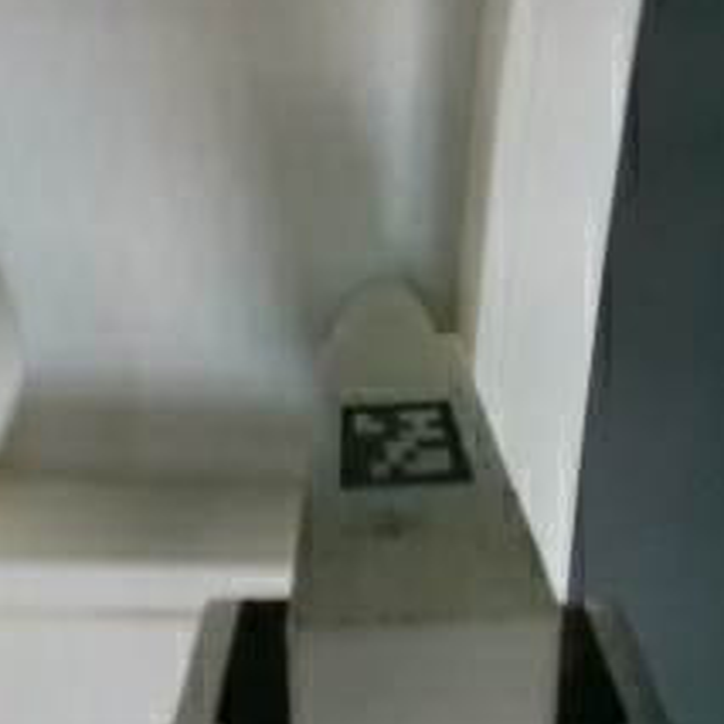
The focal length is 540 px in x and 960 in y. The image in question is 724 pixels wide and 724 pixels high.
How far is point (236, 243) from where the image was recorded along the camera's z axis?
5.66 inches

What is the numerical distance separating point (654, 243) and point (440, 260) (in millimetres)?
61

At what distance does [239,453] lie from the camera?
0.153m

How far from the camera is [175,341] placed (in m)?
0.148

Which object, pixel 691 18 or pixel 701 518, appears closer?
pixel 691 18

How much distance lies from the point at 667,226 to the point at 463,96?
6.2 centimetres

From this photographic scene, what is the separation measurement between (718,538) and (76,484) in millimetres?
191

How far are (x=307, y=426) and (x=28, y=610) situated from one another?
7.2cm

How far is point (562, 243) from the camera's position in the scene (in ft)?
0.387

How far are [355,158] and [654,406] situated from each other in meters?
0.098

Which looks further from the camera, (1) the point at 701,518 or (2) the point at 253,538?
(1) the point at 701,518

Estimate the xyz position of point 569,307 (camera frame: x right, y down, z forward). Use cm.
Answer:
(4.7, -0.7, 12.1)

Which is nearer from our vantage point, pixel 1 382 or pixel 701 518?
pixel 1 382

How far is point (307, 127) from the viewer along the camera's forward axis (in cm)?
13.9

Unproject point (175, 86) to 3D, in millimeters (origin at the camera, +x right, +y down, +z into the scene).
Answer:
(-47, -39, 136)

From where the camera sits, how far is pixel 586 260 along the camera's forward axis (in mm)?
119

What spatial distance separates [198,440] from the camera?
152mm

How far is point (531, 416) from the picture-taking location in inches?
4.93

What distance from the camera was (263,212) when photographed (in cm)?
14.2

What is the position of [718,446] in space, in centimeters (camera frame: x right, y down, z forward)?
(10.8, 1.5, 16.1)

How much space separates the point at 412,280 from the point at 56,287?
0.095 metres
